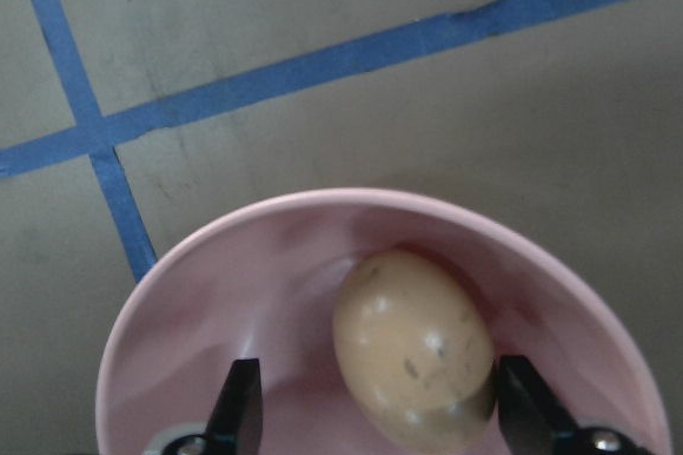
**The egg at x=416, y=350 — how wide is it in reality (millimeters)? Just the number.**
40

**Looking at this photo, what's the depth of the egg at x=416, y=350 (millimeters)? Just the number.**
137

